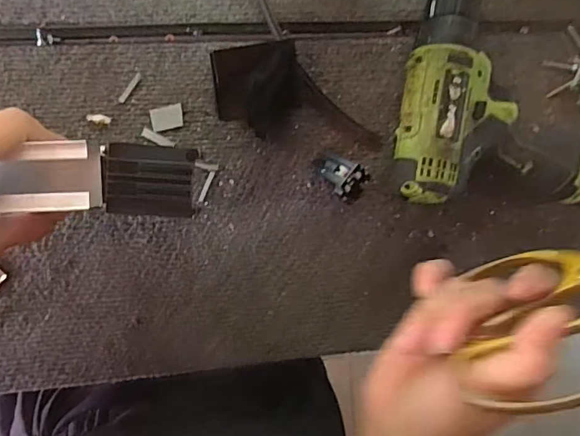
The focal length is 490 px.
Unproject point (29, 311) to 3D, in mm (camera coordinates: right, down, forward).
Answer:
(-191, 68, 344)

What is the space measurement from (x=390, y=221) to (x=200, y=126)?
0.569 ft

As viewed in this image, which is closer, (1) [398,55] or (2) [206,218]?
(2) [206,218]

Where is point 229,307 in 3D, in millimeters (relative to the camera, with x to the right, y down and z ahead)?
(-47, 70, 380)

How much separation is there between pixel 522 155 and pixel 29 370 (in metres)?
0.40

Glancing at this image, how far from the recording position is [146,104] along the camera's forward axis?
14.30 inches

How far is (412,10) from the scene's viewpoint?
0.41 m

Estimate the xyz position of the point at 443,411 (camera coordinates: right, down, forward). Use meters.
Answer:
(0.073, 0.093, 0.244)

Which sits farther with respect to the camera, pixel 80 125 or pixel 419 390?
pixel 80 125

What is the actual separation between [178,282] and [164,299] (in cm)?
1.6

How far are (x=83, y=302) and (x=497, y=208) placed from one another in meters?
0.34

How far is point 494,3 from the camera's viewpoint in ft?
1.43

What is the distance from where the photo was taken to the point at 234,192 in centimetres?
38.0

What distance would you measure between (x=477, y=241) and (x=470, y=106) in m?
0.12

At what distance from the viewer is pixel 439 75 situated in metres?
0.37

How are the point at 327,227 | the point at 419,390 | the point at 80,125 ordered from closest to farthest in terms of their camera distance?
1. the point at 419,390
2. the point at 80,125
3. the point at 327,227

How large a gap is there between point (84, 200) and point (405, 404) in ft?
0.64

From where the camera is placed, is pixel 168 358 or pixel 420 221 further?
pixel 420 221

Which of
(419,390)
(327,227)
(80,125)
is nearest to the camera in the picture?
(419,390)

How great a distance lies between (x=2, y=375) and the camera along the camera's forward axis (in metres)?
0.34

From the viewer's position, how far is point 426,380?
0.819 ft

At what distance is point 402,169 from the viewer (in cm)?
41.1

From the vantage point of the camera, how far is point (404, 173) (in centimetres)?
40.9
